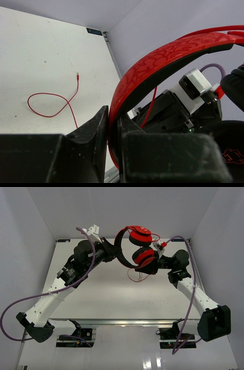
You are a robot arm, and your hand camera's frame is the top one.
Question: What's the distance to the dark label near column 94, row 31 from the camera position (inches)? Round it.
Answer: It's about 33 inches away.

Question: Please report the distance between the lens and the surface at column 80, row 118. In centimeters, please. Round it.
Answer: About 59 centimeters from the camera.

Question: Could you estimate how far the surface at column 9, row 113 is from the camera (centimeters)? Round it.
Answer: Depth: 44 centimeters.

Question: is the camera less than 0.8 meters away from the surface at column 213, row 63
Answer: yes

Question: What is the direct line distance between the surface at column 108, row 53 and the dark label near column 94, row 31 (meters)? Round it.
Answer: Just about 0.14 meters.

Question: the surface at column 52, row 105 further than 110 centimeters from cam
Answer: no

